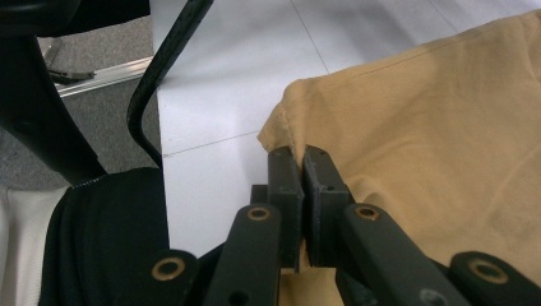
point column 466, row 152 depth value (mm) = 136
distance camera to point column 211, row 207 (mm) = 137
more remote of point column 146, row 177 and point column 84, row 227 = point column 146, row 177
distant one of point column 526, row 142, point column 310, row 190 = point column 526, row 142
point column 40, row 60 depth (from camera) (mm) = 224
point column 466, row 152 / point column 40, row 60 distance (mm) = 307
